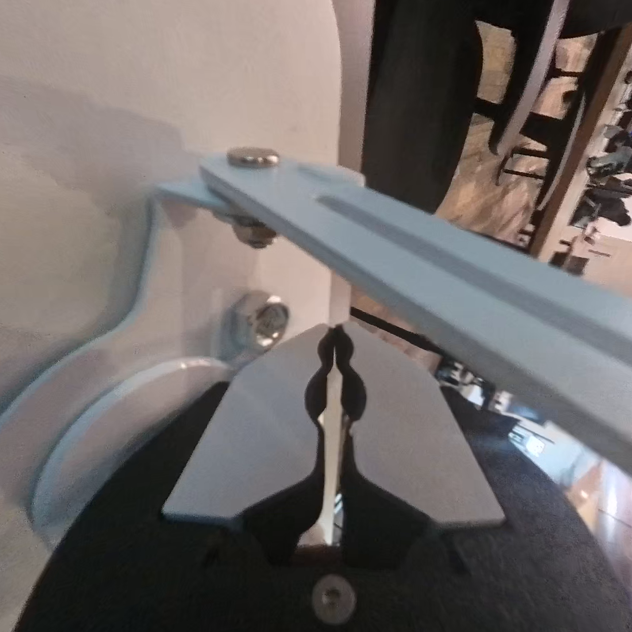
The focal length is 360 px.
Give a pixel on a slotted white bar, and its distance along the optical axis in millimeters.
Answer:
(509, 319), 33 millimeters

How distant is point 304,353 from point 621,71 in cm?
121.8

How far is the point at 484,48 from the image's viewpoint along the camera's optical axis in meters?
1.965

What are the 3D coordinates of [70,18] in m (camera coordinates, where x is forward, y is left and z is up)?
(0.062, 0.037, 0.044)

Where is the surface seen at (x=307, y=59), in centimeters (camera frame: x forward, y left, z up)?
(10.2, 0.2, 6.5)

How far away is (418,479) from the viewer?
6.6 centimetres

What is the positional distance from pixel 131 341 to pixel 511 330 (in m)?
0.078

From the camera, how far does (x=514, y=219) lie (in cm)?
440.9

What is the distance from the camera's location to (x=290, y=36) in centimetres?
9.5

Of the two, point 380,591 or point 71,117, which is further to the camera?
point 71,117

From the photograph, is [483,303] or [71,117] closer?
[483,303]

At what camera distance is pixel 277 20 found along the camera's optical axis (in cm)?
9.1

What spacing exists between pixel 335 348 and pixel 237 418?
48 mm

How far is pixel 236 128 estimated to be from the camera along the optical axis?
0.092 meters

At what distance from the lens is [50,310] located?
7.2 centimetres

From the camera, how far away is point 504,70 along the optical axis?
229.9cm

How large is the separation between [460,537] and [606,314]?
1.75 inches
